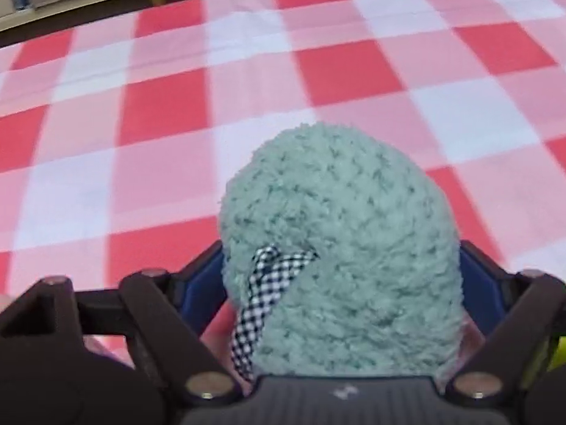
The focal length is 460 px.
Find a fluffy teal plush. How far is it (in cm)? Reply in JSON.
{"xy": [376, 305], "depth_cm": 10.0}
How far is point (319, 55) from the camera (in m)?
0.250
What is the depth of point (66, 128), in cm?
21.0
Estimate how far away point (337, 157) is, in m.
0.116
